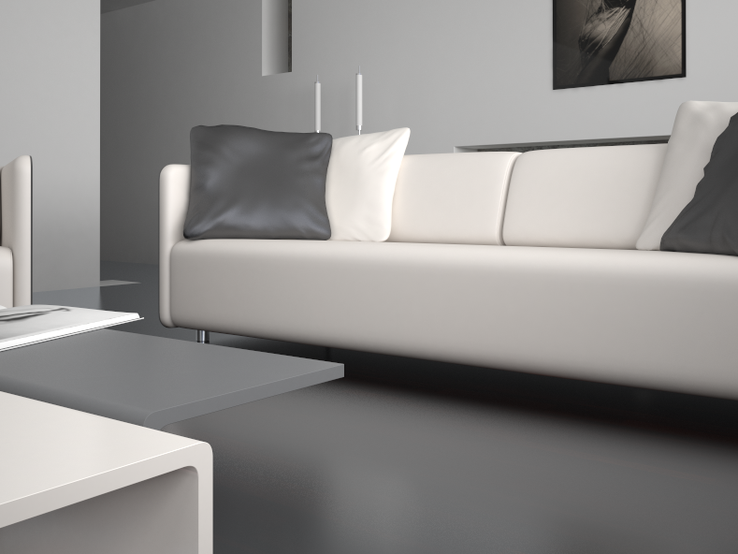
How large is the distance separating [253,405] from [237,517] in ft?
2.46

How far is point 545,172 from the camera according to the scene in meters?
2.79

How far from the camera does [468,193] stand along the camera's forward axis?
295cm

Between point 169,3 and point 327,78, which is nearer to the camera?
point 327,78

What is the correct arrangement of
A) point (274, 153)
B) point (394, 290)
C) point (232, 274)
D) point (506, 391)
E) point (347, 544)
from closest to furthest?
point (347, 544), point (506, 391), point (394, 290), point (232, 274), point (274, 153)

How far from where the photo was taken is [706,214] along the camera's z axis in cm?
217

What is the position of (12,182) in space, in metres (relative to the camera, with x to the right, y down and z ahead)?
(-1.08, -0.28, 2.47)

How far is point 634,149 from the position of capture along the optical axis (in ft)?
8.73

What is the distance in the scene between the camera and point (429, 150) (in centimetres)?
522

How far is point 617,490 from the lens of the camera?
1.51 m

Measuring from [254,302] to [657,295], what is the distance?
52.2 inches

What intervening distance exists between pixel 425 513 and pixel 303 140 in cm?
204

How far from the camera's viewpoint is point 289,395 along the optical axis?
2230 mm

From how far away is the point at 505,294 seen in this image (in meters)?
2.22

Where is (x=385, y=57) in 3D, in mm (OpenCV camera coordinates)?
(113, -1461, 5386)

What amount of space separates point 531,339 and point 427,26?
3.46 m

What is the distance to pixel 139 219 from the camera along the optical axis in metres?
7.15

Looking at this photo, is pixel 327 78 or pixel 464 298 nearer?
pixel 464 298

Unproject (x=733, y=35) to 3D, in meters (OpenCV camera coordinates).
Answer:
(1.83, -1.21, 4.05)

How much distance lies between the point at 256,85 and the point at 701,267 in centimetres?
475

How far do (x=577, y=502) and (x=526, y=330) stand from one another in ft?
2.58

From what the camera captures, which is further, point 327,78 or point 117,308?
point 327,78

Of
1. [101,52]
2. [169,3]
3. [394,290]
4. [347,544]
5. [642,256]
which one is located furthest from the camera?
[101,52]
